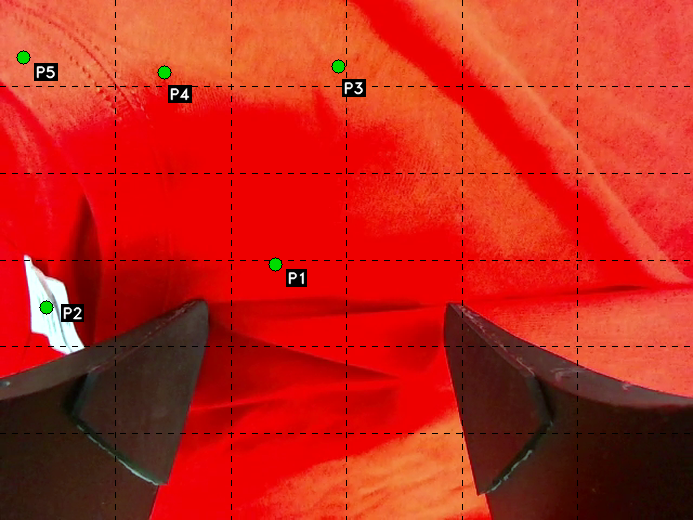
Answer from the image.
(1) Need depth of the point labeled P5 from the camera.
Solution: In this image, the depth of the point labeled P5 is roughly 115 millimetres.
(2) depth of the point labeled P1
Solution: As far as I can tell, the point labeled P1 is 151 millimetres from the camera.
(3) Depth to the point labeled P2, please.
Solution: As far as I can tell, the point labeled P2 is 134 millimetres from the camera.
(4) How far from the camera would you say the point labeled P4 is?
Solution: The camera is separated from the point labeled P4 by 129 millimetres.
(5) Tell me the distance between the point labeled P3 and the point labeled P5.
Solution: The straight-line distance between the point labeled P3 and the point labeled P5 is 90 millimetres.
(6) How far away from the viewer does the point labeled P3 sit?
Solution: The point labeled P3 has a depth from the camera of 140 millimetres.
